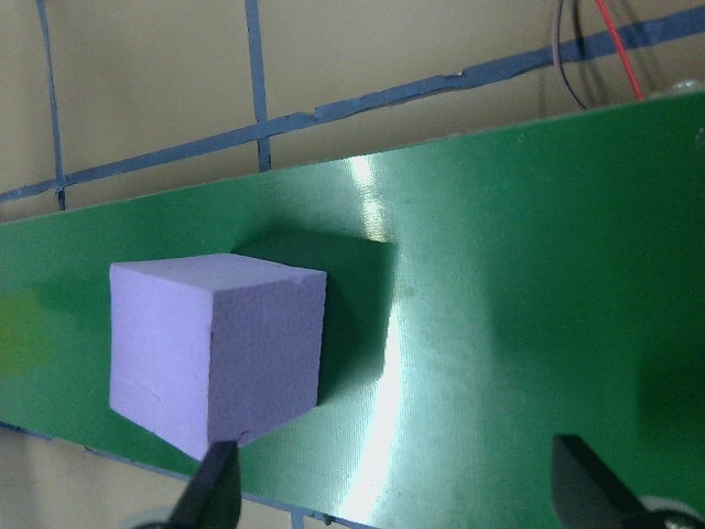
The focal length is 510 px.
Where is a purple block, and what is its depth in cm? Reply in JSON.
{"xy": [216, 333], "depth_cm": 16.7}
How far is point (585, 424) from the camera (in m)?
0.161
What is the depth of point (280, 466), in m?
0.231
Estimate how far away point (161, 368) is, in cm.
18.3
